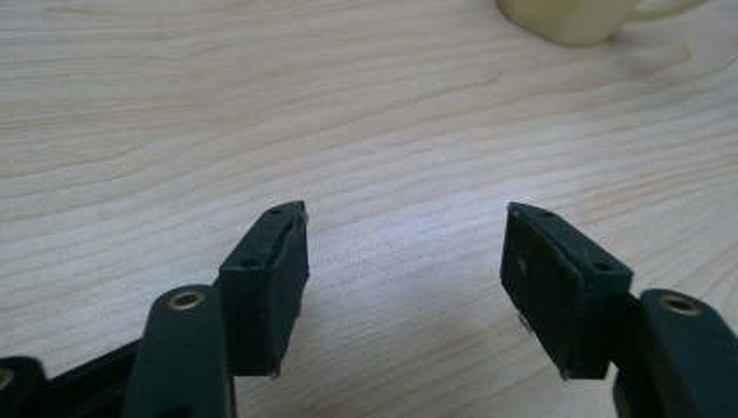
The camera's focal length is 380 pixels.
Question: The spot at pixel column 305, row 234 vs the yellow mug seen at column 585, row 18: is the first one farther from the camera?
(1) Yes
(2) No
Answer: 2

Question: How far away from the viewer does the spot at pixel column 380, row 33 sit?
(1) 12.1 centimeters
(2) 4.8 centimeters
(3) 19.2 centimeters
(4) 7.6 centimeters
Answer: 3

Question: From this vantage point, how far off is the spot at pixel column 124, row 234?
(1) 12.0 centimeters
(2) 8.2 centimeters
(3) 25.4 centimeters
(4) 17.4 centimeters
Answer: 1

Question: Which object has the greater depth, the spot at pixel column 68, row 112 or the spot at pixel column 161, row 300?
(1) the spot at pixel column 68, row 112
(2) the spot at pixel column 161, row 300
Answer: 1

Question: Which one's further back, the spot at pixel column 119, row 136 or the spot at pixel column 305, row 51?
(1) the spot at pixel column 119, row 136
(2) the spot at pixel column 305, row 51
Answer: 2

